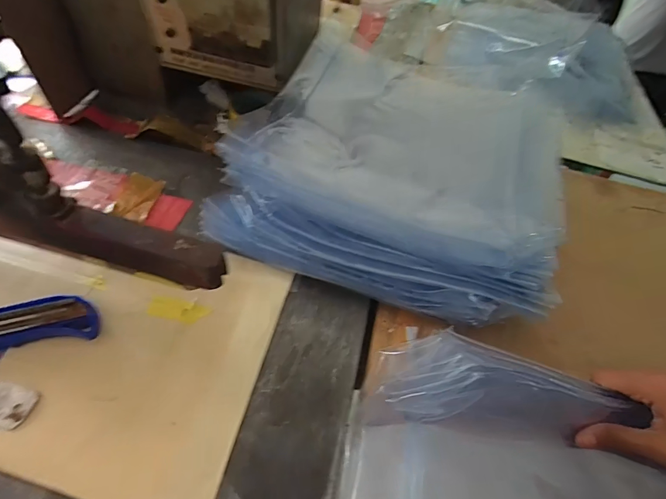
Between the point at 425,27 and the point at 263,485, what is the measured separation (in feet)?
2.80

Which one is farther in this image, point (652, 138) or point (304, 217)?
point (652, 138)

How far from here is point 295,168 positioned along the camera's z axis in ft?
1.16

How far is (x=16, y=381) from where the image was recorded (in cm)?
28.5

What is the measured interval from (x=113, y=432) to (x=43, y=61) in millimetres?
419

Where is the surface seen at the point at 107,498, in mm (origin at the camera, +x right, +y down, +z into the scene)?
(-148, 163, 246)

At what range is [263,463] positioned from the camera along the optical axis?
0.27 metres

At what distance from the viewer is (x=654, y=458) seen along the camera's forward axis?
260 millimetres

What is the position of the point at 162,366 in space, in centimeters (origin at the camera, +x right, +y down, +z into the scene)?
(-13.7, 9.5, 30.3)

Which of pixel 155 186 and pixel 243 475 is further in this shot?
pixel 155 186

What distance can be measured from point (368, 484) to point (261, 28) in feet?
1.36

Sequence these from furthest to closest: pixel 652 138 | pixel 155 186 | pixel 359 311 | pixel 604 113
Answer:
1. pixel 604 113
2. pixel 652 138
3. pixel 155 186
4. pixel 359 311

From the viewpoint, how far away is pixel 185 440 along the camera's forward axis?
0.900 ft

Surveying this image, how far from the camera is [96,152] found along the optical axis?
1.483ft

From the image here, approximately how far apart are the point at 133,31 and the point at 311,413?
1.544 ft

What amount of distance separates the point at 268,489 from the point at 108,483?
0.11m

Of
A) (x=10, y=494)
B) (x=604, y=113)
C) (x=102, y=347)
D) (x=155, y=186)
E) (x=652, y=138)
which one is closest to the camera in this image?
(x=10, y=494)

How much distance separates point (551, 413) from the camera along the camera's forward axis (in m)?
0.28

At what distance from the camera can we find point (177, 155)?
46.9cm

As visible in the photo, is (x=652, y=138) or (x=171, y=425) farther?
(x=652, y=138)

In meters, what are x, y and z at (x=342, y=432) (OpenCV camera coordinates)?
(0.007, 0.143, 0.292)

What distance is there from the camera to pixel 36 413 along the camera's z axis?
272mm

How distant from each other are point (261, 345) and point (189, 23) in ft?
1.12
